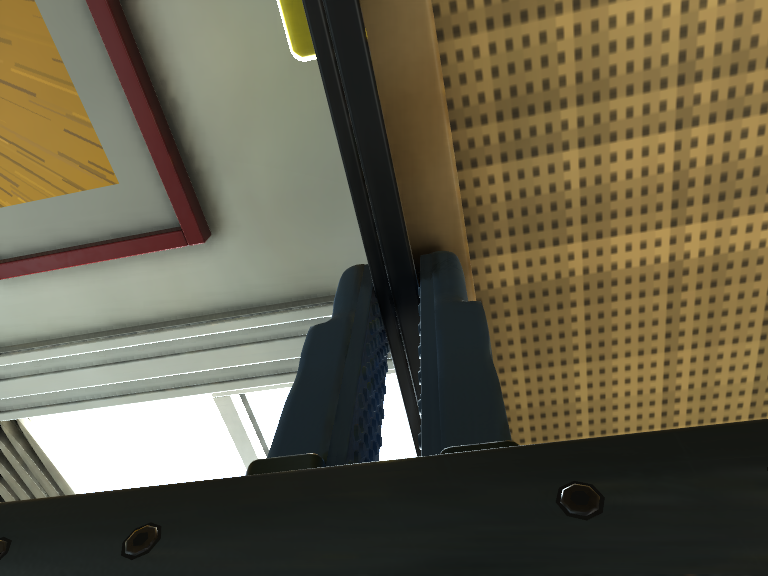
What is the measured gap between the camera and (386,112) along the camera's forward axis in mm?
133

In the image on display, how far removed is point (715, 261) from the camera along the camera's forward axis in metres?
0.151

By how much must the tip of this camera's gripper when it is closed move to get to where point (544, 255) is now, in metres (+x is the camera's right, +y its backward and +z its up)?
(0.040, 0.000, 0.009)

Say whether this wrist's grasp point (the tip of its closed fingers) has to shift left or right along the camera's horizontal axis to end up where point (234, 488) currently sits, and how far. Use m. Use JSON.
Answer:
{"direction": "left", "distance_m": 0.025}

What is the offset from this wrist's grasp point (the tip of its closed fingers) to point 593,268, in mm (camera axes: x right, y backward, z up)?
(55, -1, 6)

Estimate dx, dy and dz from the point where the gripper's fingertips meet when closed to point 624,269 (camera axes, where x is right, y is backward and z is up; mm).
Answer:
(63, -1, 5)

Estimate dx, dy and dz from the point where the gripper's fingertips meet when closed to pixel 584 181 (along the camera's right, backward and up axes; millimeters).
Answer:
(47, 11, 29)

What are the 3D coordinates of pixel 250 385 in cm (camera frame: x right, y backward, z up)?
(-21.4, -85.3, -15.6)

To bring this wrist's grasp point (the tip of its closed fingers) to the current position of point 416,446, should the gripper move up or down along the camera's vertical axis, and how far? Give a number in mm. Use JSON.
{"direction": "down", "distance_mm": 47}

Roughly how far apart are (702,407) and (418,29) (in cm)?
14.9

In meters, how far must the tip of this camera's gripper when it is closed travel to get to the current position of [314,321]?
0.654

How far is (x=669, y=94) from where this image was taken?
13.0 cm

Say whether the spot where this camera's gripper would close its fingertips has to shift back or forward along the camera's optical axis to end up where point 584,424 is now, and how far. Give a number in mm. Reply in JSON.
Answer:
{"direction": "forward", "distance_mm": 30}

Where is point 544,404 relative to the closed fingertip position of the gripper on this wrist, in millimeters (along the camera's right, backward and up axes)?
(48, -27, -39)

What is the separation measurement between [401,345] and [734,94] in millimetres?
103

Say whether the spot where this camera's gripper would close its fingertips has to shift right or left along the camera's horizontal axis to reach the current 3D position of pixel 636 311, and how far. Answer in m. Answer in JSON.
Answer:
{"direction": "right", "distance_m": 0.070}

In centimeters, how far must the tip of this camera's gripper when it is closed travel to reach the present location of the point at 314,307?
63.4

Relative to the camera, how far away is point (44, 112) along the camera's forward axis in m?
0.674

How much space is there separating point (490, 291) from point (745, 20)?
0.089 metres

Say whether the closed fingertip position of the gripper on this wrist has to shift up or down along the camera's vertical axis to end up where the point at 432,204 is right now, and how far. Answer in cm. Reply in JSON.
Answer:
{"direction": "up", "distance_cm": 2.3}
